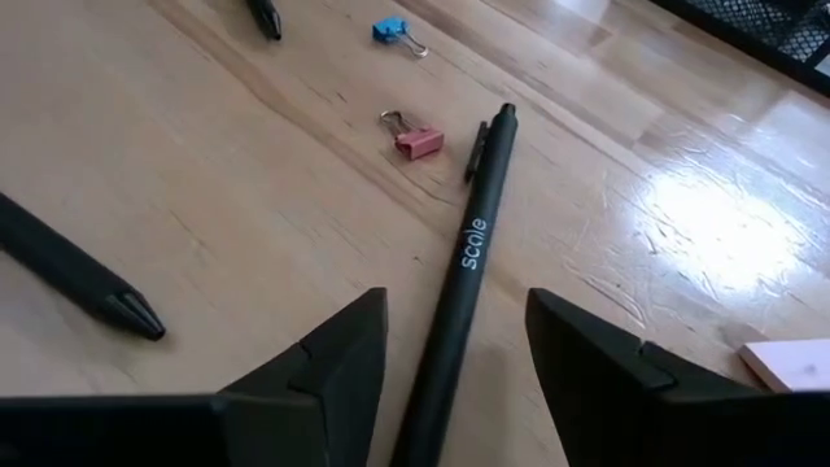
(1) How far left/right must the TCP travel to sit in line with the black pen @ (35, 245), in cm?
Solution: left: 10.3 cm
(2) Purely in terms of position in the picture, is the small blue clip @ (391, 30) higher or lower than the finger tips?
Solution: higher
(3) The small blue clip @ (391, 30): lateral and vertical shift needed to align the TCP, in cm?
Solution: left: 2.5 cm, up: 7.5 cm
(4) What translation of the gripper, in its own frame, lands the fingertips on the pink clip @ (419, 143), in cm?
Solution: left: 1.2 cm, up: 3.4 cm, forward: 5.1 cm
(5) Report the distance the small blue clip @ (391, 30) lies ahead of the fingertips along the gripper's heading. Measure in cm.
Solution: 10.9 cm
